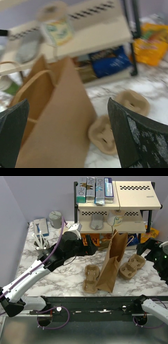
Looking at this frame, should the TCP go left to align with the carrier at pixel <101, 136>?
No.
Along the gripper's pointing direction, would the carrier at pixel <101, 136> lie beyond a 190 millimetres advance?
No.
